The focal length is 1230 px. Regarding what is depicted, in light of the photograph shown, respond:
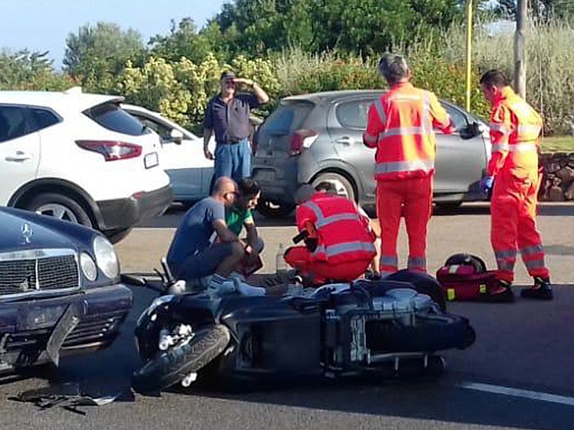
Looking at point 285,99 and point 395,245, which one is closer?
point 395,245

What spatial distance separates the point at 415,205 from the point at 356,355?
2954mm

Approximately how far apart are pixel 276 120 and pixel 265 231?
1517mm

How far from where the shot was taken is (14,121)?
1160cm

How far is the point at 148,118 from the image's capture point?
1550 cm

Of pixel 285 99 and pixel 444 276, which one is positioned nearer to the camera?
pixel 444 276

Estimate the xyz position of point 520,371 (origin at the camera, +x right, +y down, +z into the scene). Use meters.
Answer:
(1.37, 0.92, 7.23)

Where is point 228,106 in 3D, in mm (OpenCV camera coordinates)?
(-605, -1132, 12801)

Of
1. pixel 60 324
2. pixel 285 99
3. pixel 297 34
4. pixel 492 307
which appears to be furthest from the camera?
pixel 297 34

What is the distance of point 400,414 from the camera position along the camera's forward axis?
631 cm

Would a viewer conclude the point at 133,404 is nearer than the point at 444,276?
Yes

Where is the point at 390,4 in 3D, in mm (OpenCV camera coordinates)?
(2761, -5615, 32734)

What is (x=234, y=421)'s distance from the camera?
621cm

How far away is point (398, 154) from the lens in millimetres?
9354

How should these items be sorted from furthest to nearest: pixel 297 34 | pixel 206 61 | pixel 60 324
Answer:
pixel 297 34 → pixel 206 61 → pixel 60 324

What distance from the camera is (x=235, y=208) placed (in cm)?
950

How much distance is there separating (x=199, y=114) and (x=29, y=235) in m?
18.6

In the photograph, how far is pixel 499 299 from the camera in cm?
934

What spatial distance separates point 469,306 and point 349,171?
516 cm

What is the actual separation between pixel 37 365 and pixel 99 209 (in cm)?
493

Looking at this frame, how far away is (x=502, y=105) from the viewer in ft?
30.8

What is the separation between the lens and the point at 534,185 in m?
9.45

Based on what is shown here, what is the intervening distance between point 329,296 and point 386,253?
2.73 metres
